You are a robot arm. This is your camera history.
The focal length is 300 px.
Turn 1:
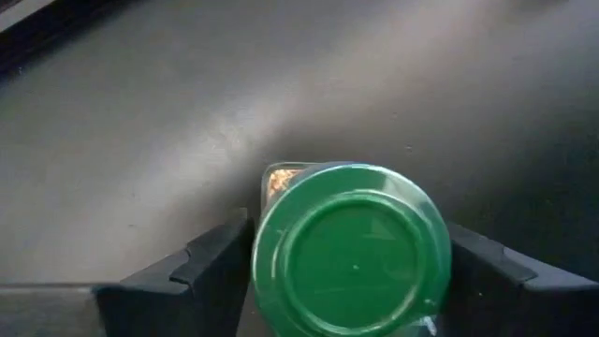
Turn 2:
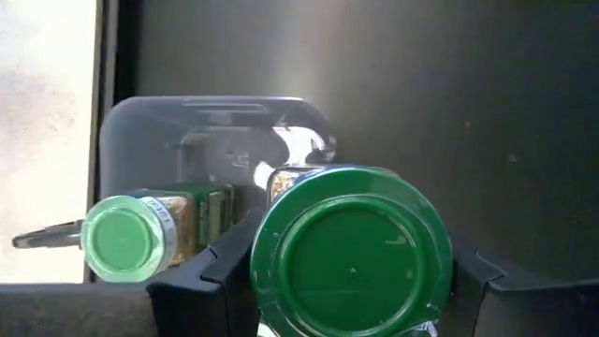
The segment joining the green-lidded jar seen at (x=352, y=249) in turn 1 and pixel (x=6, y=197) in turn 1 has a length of 19 cm.
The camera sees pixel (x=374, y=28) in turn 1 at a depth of 17 cm.
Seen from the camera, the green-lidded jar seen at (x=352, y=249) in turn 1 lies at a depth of 6 cm.
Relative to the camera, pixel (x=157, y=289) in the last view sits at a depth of 4 cm.
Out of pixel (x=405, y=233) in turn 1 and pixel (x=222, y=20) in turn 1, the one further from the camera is pixel (x=222, y=20) in turn 1.
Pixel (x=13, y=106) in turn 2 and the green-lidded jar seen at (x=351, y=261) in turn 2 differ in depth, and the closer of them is the green-lidded jar seen at (x=351, y=261) in turn 2.
